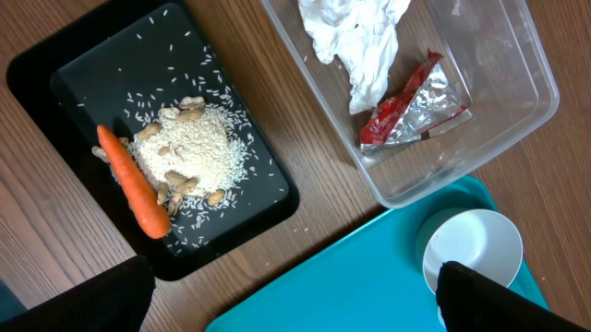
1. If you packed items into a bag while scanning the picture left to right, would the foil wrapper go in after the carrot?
yes
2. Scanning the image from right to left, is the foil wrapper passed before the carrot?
yes
